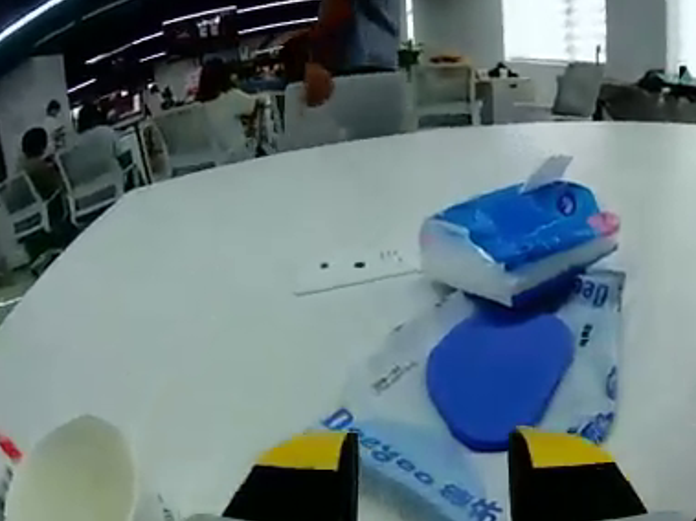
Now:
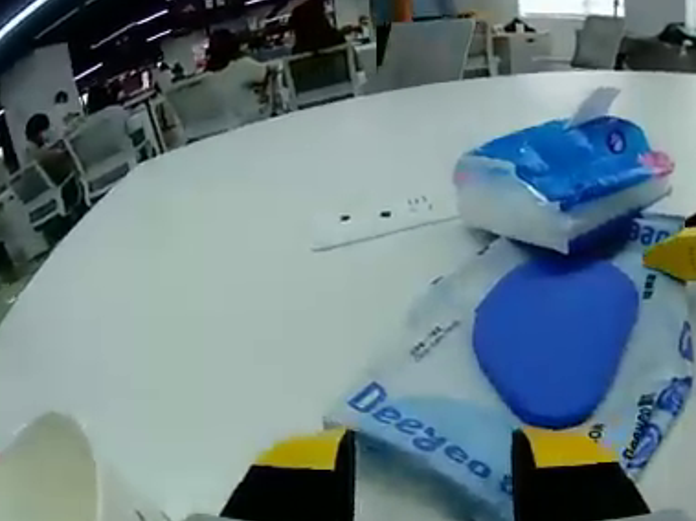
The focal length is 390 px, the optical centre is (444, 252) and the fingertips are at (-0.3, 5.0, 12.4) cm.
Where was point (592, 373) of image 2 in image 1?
[526, 408]
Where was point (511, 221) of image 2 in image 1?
[465, 277]
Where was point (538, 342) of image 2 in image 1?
[481, 381]
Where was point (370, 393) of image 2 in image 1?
[339, 416]
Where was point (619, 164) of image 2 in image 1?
[566, 226]
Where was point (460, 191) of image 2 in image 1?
[423, 250]
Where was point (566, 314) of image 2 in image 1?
[507, 359]
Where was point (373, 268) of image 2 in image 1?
[343, 313]
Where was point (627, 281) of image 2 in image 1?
[566, 331]
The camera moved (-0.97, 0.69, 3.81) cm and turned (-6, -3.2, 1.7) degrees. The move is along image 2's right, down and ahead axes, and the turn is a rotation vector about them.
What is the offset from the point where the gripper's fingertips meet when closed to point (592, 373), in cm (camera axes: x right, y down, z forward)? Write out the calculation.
Match in image 1: (526, 408)
Lens distortion: too large to triangulate
Estimated depth ≈ 15.4 cm
Right of the camera ≈ 6.4 cm
Down from the camera ≈ 5.2 cm
Offset = (right, down, depth) - fingertips = (6.4, 5.2, 15.4) - (-0.3, 5.0, 12.4) = (6.7, 0.2, 3.0) cm
Between the fingers? no
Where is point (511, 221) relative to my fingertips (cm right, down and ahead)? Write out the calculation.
Match in image 1: (465, 277)
Lens distortion: small
Corrected for the turn = (465, 277) rotated by (6, 3.2, -1.7) degrees = (487, 235)
Disparity in x = 487 - 511 = -24 px
Pixels from centre = 487 - 444 = 43 px
Depth = (focal length · move right - pixels from centre · move ahead) / disparity = (390 · (-0.97) - 43 · 3.81) / (-24) = (-378.3 - 163.83) / (-24) = -542.13 / (-24) = 22.6 cm
Right of the camera = (x - centre x) · depth / focal length = (511 - 444) · 22.6 / 390 = 3.9 cm
Down from the camera = (y - centre y) · depth / focal length = (221 - 252) · 22.6 / 390 = -1.8 cm
Offset = (right, down, depth) - fingertips = (3.9, -1.8, 22.6) - (-0.3, 5.0, 12.4) = (4.2, -6.8, 10.2) cm
Between the fingers? no
